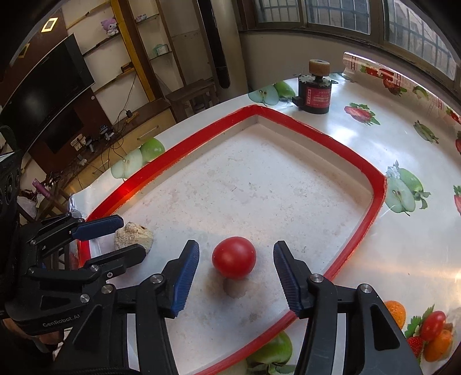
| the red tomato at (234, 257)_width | 32 mm |
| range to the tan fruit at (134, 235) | 141 mm |
